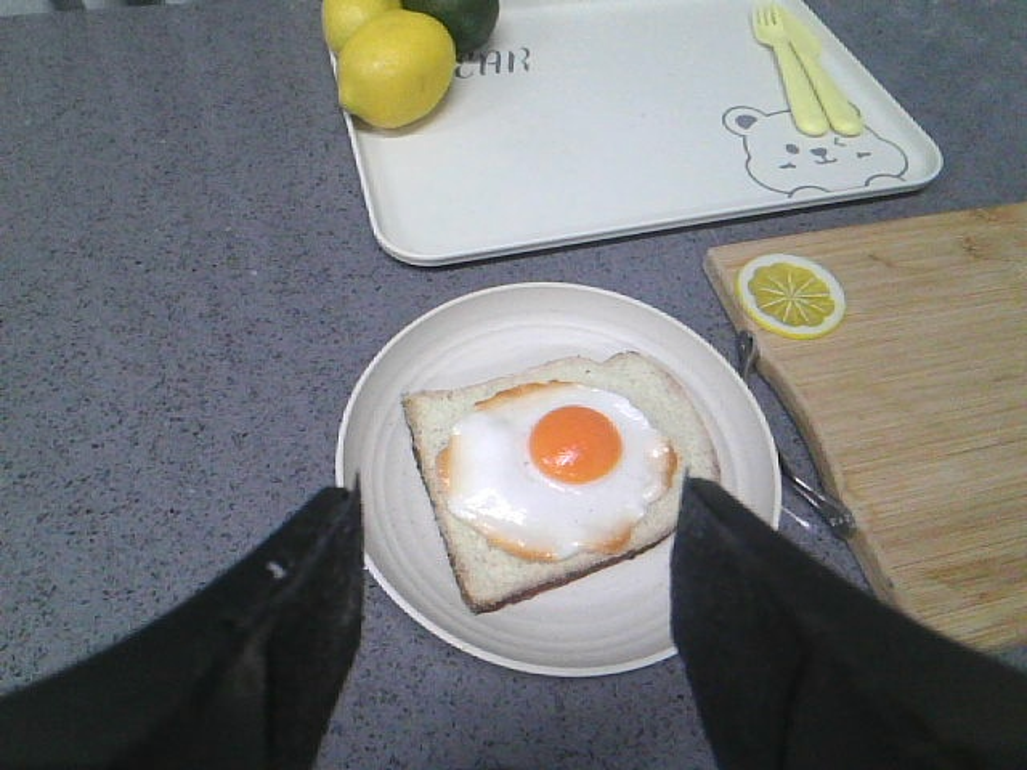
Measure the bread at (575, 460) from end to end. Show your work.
True size ≈ 13.3 cm
Edge pixels: (432, 508), (700, 419)
Size in pixels = √((700 − 432)² + (508 − 419)²) = 282 px
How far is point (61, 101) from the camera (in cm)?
52.2
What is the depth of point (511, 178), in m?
0.497
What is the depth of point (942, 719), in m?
0.062
